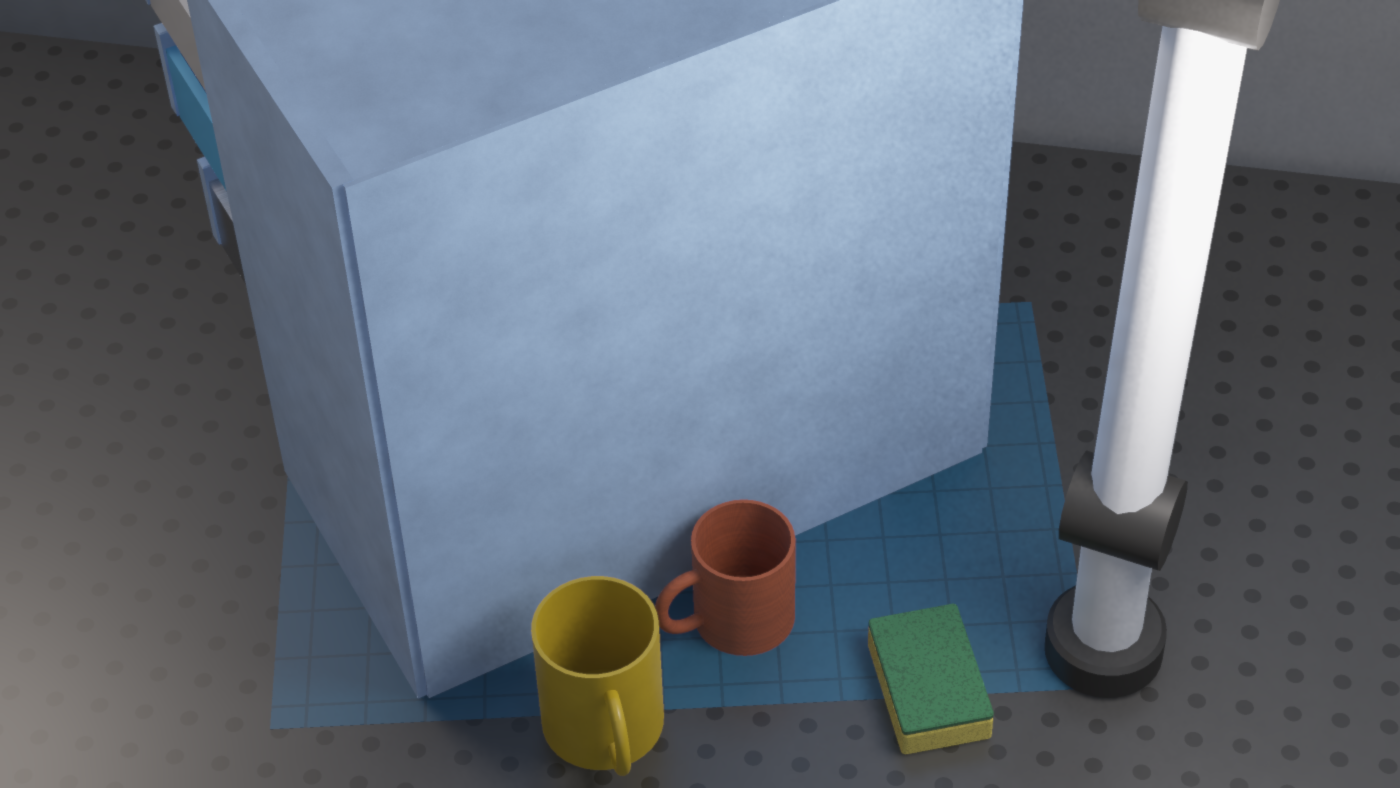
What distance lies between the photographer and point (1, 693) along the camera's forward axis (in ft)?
6.674

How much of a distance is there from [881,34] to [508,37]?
24.0 cm

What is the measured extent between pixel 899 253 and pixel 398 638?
1.474ft

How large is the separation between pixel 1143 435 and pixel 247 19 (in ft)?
2.077

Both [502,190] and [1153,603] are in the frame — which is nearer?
[502,190]

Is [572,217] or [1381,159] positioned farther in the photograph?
[1381,159]

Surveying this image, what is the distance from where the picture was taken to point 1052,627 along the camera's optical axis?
2009 mm

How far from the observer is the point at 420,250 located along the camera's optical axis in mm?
1707

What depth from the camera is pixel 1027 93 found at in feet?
8.053

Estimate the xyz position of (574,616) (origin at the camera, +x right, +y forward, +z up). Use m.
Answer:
(-0.088, 1.977, -0.157)

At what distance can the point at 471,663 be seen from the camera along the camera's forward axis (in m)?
2.020

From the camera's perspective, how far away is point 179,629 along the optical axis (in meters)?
2.069

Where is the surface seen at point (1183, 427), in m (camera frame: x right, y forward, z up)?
(0.375, 2.177, -0.026)

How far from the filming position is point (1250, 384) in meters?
2.205

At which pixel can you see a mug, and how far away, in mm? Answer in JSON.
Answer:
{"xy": [598, 643], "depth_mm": 2007}

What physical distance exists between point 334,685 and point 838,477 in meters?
0.401

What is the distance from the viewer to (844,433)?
205.7cm
